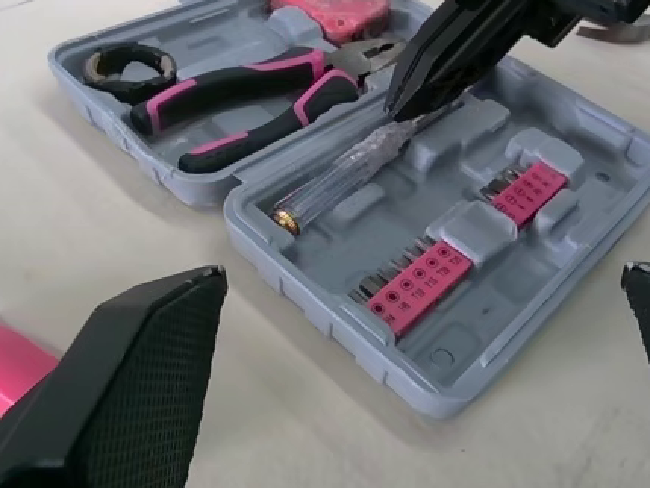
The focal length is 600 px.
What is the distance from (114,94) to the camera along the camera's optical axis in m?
0.279

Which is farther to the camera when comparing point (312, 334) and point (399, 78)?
point (399, 78)

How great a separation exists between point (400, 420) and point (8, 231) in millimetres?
167

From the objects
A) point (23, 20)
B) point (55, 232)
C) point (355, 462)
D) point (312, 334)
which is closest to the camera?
point (355, 462)

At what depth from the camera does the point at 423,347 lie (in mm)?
206

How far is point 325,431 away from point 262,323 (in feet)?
0.152

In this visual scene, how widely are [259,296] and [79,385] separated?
16.2cm

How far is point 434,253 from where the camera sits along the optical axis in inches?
8.82

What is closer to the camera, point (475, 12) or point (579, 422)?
point (579, 422)

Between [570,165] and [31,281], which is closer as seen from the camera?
[31,281]

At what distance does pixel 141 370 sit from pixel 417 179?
207 millimetres

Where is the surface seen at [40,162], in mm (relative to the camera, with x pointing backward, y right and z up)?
(-269, -123, 35)

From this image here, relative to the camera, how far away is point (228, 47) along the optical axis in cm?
31.8

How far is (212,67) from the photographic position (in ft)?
0.974

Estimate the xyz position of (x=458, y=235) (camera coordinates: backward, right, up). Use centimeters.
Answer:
(-22.8, 5.2, 0.3)

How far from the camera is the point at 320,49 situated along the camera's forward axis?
1.055ft

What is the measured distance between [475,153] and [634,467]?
0.150 m

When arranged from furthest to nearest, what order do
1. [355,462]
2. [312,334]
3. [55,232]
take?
[55,232], [312,334], [355,462]

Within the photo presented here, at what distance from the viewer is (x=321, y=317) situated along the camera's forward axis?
20.8 centimetres

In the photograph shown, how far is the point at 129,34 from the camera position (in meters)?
0.306

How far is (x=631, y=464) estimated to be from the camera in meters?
0.194

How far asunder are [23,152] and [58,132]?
18 mm

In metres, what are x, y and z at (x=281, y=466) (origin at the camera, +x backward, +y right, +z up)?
(-0.187, -0.013, -0.069)
